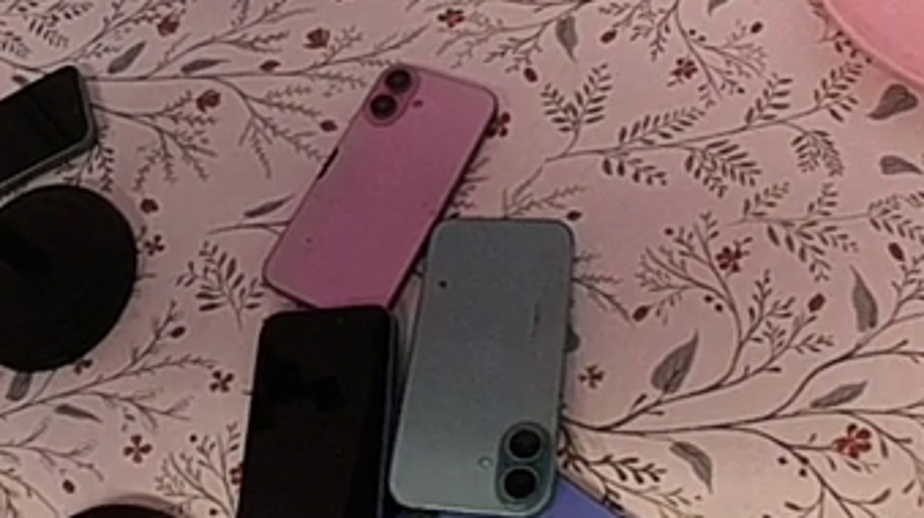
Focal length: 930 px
**Determine the physical width of the teal phone at pixel (478, 426). Give it in m.**
0.070 metres

